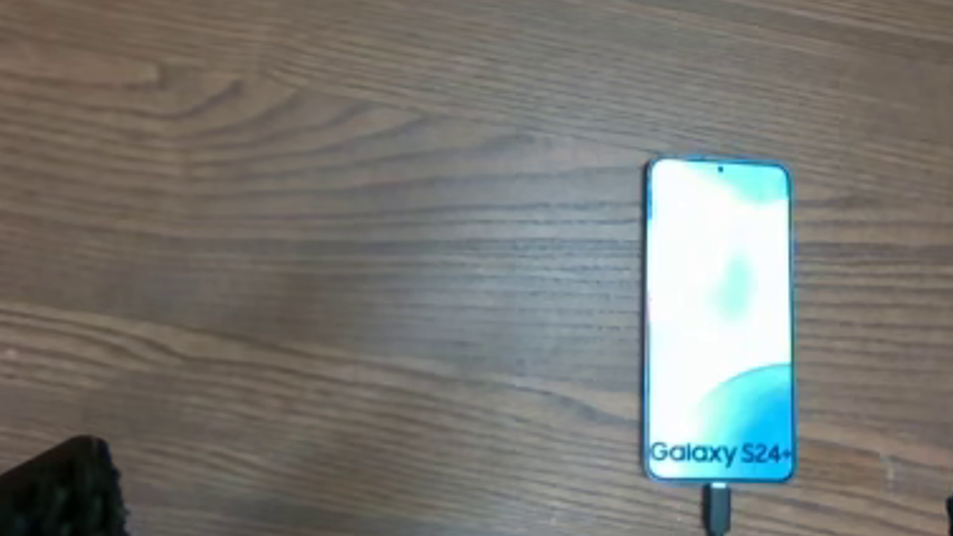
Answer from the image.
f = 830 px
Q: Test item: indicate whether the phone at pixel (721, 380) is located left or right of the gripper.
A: Right.
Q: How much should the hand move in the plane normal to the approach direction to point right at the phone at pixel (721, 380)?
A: 0.099 m to the right / 0.186 m down.
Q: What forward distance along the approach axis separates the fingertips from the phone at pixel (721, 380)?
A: 0.247 m.
